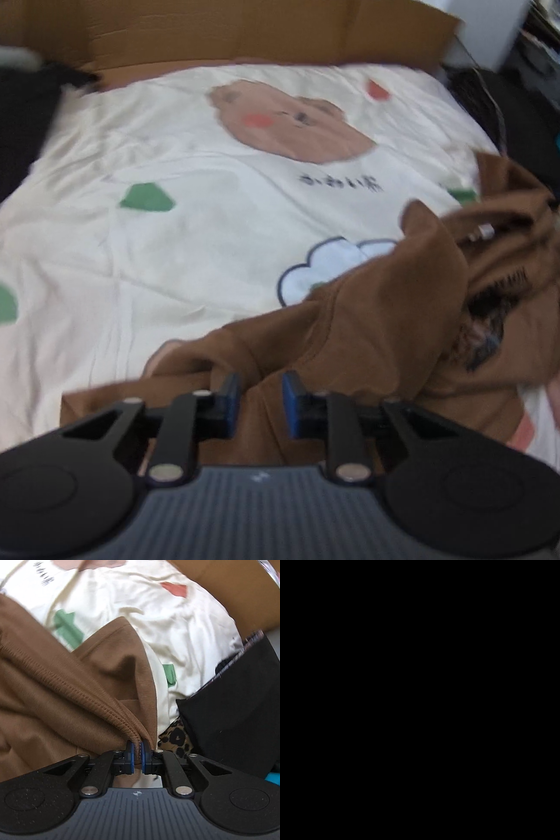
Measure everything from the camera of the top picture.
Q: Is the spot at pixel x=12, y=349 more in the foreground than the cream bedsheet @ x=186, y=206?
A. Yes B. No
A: A
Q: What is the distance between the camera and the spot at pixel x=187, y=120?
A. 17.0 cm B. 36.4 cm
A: B
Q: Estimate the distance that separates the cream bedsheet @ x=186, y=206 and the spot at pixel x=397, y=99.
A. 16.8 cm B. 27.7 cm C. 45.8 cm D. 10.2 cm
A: C
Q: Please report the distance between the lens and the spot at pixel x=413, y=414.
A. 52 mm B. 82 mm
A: B
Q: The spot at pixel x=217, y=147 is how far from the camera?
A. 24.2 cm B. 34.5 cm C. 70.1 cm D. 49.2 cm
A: B
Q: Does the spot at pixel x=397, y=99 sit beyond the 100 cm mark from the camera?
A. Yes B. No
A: B
